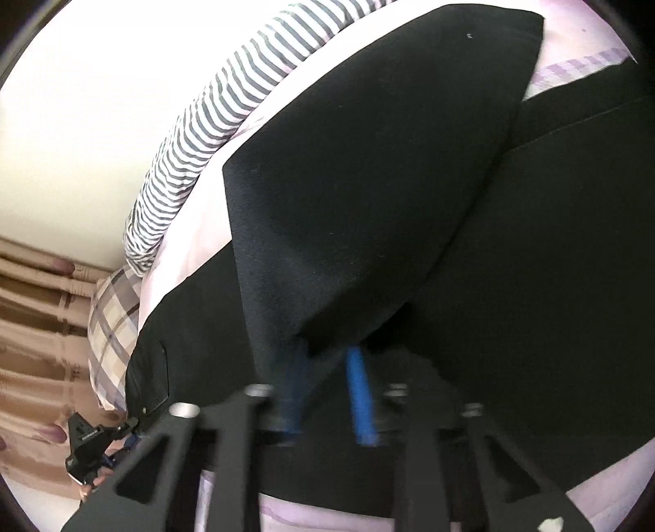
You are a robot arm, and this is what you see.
Out of the spot at pixel (x=293, y=366) and the spot at pixel (x=423, y=417), closest to the camera is the spot at pixel (x=423, y=417).
Measured from the camera, the spot at pixel (x=169, y=199) is 398mm away.
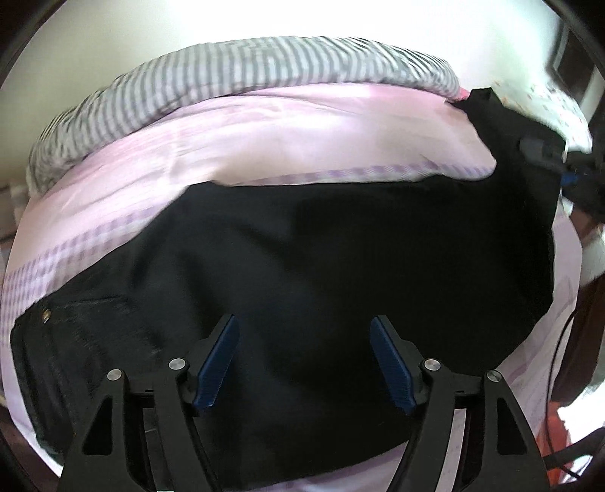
Out of the spot at pixel (x=447, y=376) and the spot at pixel (x=298, y=254), closest to the camera is the spot at pixel (x=447, y=376).
Measured from the camera, the spot at pixel (x=224, y=311) is 153mm away.
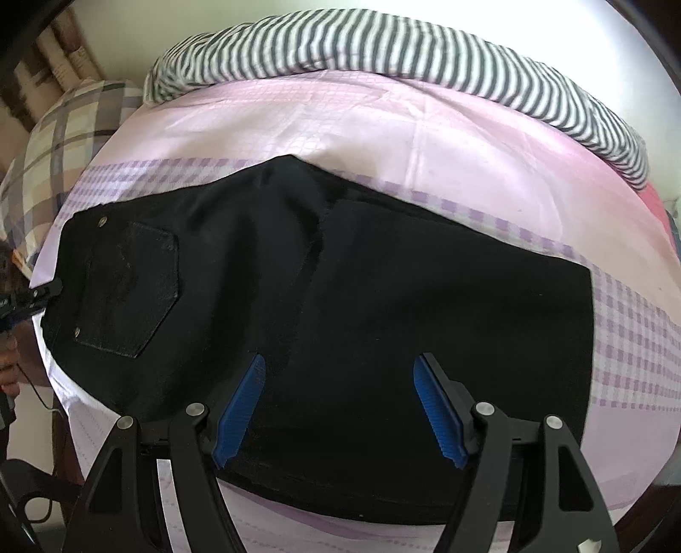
Out of the spot at pixel (x=495, y=132) and the spot at pixel (x=381, y=281), closest to the camera is the spot at pixel (x=381, y=281).
Measured from the camera, the spot at pixel (x=144, y=198) is 201mm away.
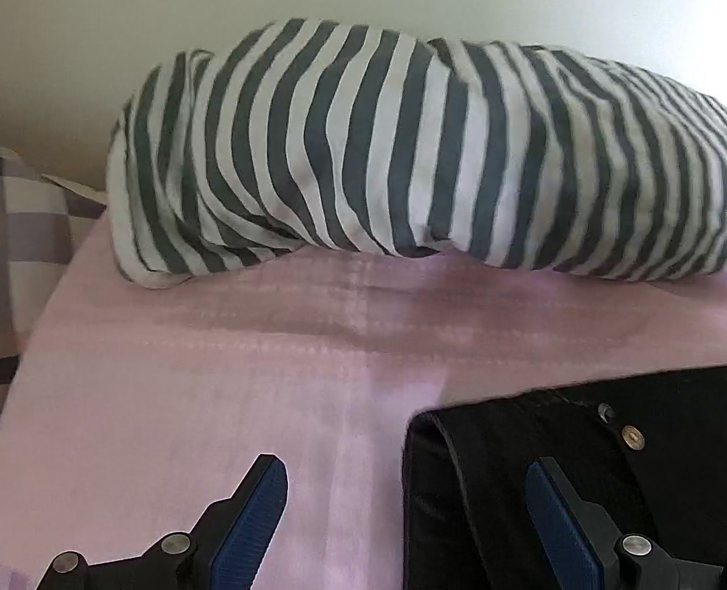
Out of the spot at pixel (x=715, y=193) and the spot at pixel (x=707, y=294), closest to the camera is the spot at pixel (x=715, y=193).
Measured from the camera, the spot at pixel (x=651, y=351) is 174mm away.
